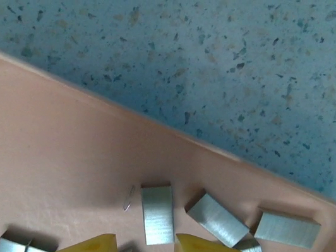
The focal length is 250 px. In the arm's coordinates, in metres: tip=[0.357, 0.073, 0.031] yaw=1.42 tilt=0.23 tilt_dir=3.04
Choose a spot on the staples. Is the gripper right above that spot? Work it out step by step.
Staples: pixel (157, 215)
Going straight down, the gripper lands at: (145, 226)
Gap right in the picture ≈ 0.005 m
Gap up in the picture ≈ 0.006 m
Picture right, in the arm's axes = (cos(yaw), sin(yaw)) = (cos(1.42), sin(1.42)) = (0.150, 0.989)
Picture up, in the arm's axes = (-sin(yaw), cos(yaw)) = (-0.989, 0.150)
Move = gap right × picture right + gap up × picture up = 0.005 × (0.150, 0.989) + 0.006 × (-0.989, 0.150) = (-0.005, 0.006) m
Goal = tip + move = (0.357, 0.073) + (-0.005, 0.006) = (0.352, 0.079) m
Distance to move = √((-0.005)² + 0.006²) = 0.008 m
Lined up (within 0.02 m)? 0.008 < 0.02, so yes
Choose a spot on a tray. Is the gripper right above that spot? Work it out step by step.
Tray: pixel (33, 158)
Going straight down, the gripper lands at: (145, 226)
Gap right in the picture ≈ -0.047 m
Gap up in the picture ≈ 0.030 m
Picture right, in the arm's axes = (cos(yaw), sin(yaw)) = (cos(1.42), sin(1.42)) = (0.150, 0.989)
Picture up, in the arm's axes = (-sin(yaw), cos(yaw)) = (-0.989, 0.150)
Move = gap right × picture right + gap up × picture up = -0.047 × (0.150, 0.989) + 0.030 × (-0.989, 0.150) = (-0.037, -0.042) m
Goal = tip + move = (0.357, 0.073) + (-0.037, -0.042) = (0.320, 0.031) m
Distance to move = √((-0.037)² + (-0.042)²) = 0.056 m
Lined up (within 0.02 m)? 0.056 ≥ 0.02, so no
